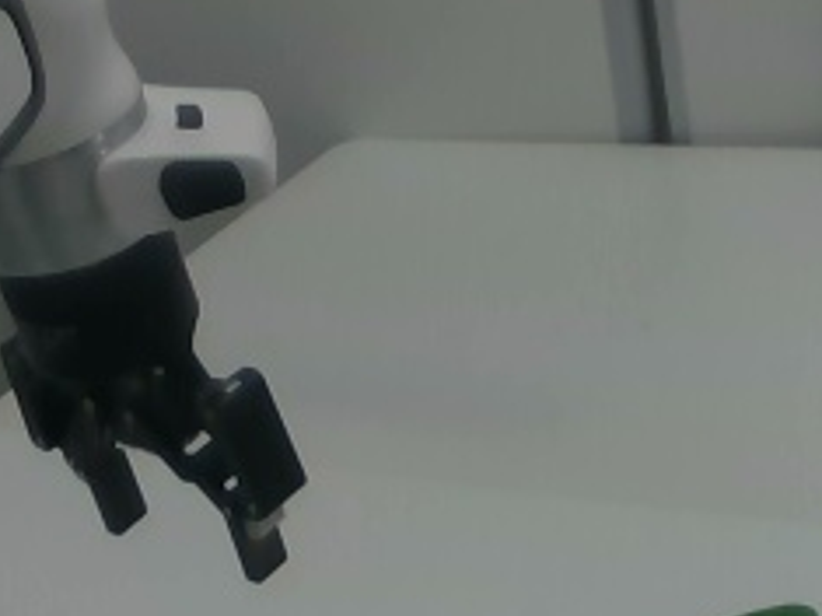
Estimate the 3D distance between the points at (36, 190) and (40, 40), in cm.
5.8
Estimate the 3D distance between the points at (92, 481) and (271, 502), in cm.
11.9
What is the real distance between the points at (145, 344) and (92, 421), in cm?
6.6
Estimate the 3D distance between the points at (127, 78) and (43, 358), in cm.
12.1
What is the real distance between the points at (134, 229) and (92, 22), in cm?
7.9
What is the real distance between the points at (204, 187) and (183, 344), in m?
0.08
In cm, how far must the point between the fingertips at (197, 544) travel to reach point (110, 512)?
4.6
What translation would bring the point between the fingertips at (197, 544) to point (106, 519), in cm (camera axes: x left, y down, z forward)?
4.4, -1.2, 1.4
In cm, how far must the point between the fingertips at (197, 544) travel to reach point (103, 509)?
4.9
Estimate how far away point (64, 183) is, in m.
0.81
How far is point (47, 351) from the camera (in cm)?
86.3
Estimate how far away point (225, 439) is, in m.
0.87
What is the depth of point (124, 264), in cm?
84.5
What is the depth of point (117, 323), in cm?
85.0
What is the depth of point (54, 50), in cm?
78.1
